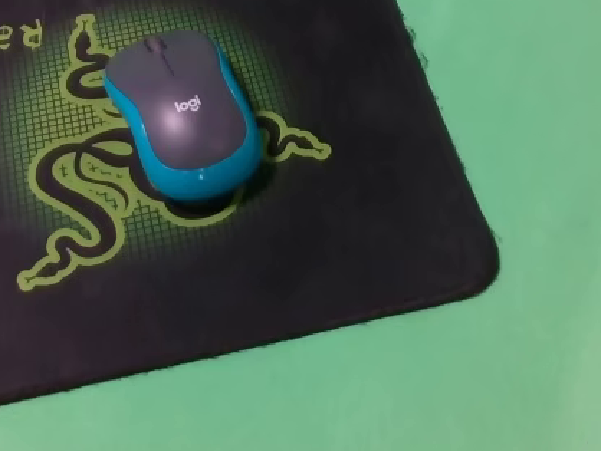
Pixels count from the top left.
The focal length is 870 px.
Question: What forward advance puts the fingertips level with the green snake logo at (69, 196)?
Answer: about 0.245 metres

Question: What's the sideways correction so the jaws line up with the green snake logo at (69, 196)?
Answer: 0.072 metres to the left

